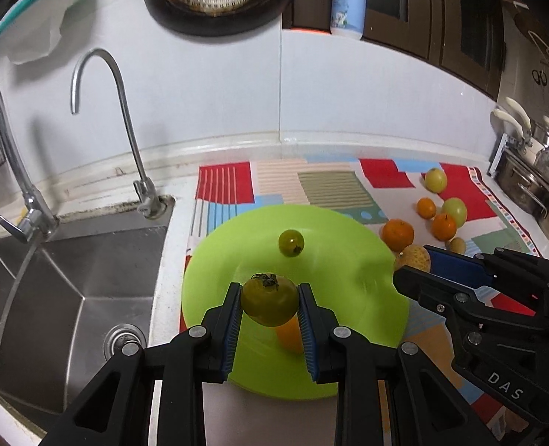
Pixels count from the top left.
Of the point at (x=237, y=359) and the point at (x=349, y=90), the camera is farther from the point at (x=349, y=90).
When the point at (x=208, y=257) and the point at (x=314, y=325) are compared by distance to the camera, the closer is the point at (x=314, y=325).
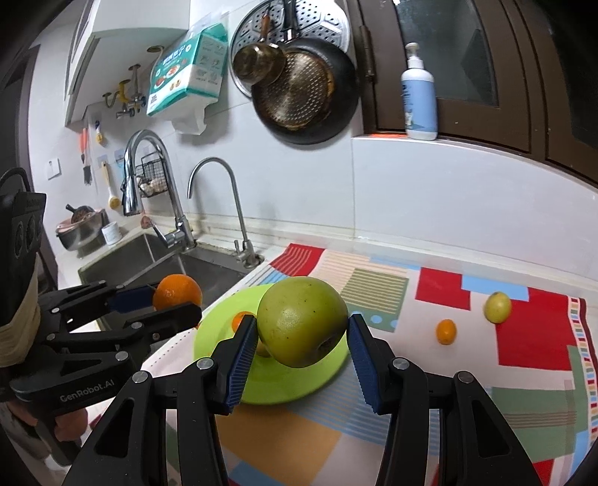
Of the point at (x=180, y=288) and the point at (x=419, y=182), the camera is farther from the point at (x=419, y=182).
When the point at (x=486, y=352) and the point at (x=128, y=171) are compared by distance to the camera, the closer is the point at (x=486, y=352).
